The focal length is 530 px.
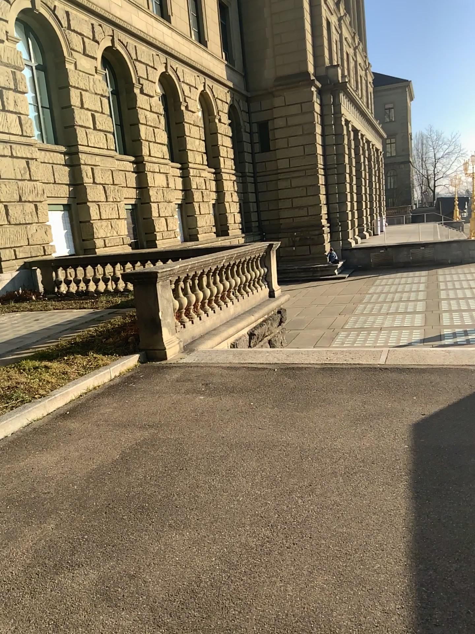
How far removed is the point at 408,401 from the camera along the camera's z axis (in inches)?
162

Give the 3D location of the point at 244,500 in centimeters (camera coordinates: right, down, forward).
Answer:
(5, 105, 290)

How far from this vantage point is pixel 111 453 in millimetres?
3699

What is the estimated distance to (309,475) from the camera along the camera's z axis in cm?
312

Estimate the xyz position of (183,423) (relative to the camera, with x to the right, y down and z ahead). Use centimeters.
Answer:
(-42, 90, 416)

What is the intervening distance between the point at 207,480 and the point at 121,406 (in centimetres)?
188

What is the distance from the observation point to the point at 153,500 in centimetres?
298

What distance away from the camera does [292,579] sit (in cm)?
223

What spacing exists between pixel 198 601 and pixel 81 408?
3095 mm

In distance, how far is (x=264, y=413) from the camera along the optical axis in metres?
4.21

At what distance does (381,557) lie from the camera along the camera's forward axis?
2.31 meters

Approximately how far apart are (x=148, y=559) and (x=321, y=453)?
4.53 ft

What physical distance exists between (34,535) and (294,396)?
7.92 feet

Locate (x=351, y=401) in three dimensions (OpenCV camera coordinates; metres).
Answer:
(0.93, 0.74, 4.27)

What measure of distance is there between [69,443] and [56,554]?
1.49 m

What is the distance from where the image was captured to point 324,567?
229 centimetres

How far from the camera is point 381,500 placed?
2.76 m
